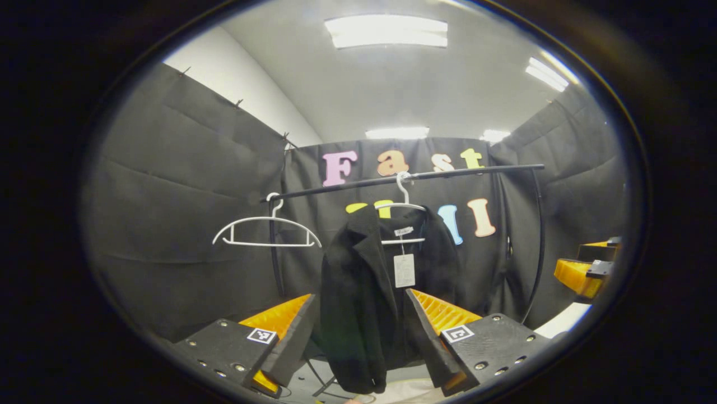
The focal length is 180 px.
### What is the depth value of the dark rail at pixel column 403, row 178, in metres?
0.530 m

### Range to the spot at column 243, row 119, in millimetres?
1032 mm

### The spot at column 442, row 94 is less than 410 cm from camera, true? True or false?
true

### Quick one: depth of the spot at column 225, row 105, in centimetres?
82.6 cm

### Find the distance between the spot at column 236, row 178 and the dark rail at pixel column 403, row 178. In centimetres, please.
102.1 cm

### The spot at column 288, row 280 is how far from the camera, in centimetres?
114.1 cm

